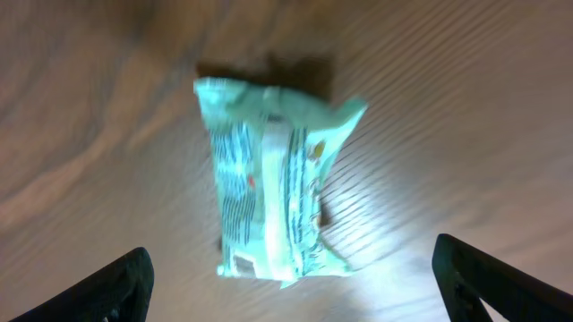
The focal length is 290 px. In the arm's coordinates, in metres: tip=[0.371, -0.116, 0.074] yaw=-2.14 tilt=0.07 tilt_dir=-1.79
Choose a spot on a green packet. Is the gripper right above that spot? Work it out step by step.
Green packet: at (279, 133)
Going straight down, the gripper lands at: (278, 197)
Offset right in the picture ~ 0.001 m
Offset up in the picture ~ 0.030 m
Picture right, in the arm's axes = (cos(yaw), sin(yaw)) = (cos(-2.14), sin(-2.14)) = (-0.539, -0.842)
Picture up, in the arm's axes = (-sin(yaw), cos(yaw)) = (0.842, -0.539)
Move = offset right * picture right + offset up * picture up = 0.001 * (-0.539, -0.842) + 0.030 * (0.842, -0.539) = (0.025, -0.017) m
Goal = tip + move = (0.371, -0.116) + (0.025, -0.017) = (0.396, -0.133) m
Distance to move = sqrt(0.025**2 + (-0.017)**2) = 0.030 m
Lined up (within 0.02 m)? 0.030 >= 0.02, so no
